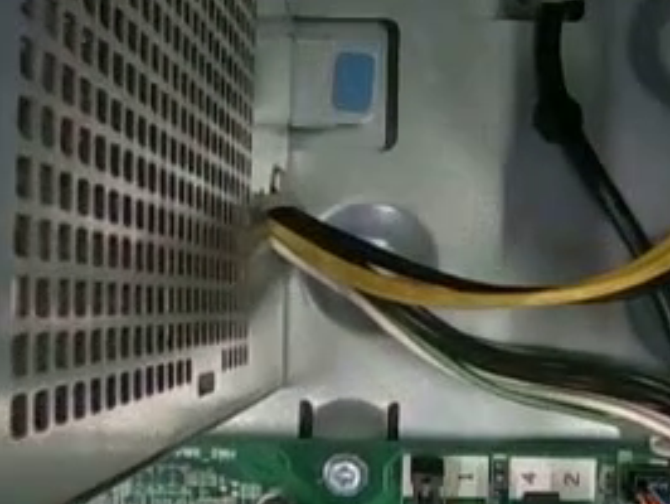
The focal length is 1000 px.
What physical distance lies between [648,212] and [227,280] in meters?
0.094

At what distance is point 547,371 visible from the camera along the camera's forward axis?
185 mm

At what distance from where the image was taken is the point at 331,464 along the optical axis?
0.620ft

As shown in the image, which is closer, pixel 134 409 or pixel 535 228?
pixel 134 409

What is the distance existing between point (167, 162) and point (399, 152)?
0.098 meters

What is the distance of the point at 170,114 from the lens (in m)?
0.112

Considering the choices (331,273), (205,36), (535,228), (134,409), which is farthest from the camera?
(535,228)

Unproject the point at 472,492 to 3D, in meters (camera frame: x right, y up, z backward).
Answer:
(0.026, -0.045, -0.183)

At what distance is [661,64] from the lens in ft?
0.656

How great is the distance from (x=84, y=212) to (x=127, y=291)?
0.047ft

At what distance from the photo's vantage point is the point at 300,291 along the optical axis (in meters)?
0.203

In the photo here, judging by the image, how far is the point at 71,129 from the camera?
0.267ft

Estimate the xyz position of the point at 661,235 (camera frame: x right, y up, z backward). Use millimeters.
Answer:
(66, 3, -197)

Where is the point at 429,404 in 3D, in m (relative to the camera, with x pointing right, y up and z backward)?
(0.019, -0.031, -0.198)

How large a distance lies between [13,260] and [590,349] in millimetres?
147

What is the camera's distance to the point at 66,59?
0.080 metres

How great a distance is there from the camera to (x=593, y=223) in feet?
0.651

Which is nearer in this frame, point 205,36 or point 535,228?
point 205,36

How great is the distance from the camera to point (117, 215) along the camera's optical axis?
94 millimetres

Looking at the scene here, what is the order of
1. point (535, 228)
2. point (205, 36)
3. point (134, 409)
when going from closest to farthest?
point (134, 409) → point (205, 36) → point (535, 228)

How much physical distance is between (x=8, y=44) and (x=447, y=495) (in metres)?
0.137

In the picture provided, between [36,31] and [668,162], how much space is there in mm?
153
